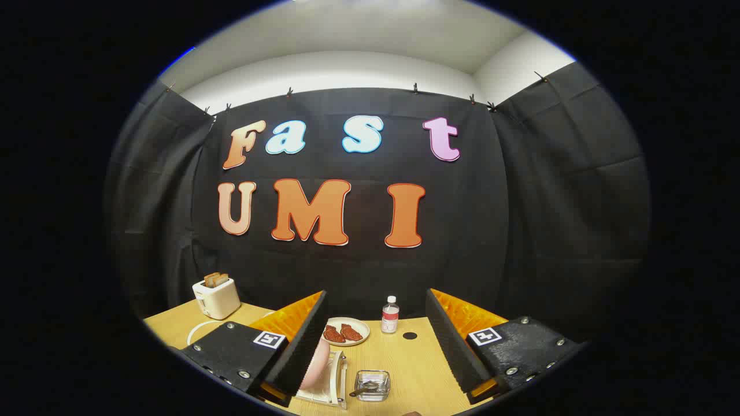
Identify whichever of pixel (230, 136) and pixel (514, 292) lies farther from the camera. Reply in plain English. From the camera's viewpoint, the farther of pixel (230, 136) and pixel (514, 292) is pixel (230, 136).
How far away from the viewer does pixel (354, 195) sit? Answer in centimetres. Reply in plain English. Pixel (354, 195) appears at a camera distance of 76.9 cm.
Can you tell me which is farther away, the cream plate at (355, 325) or pixel (494, 125)? Reply in plain English. Depth comparison of the cream plate at (355, 325) and pixel (494, 125): the farther is pixel (494, 125).
From where this photo was taken, how far away is pixel (354, 296)? Answer in centimetres. Reply in plain English. The picture puts pixel (354, 296) at a depth of 73.7 cm.
Does pixel (401, 229) fall at a range of less than 38 cm from the camera? No
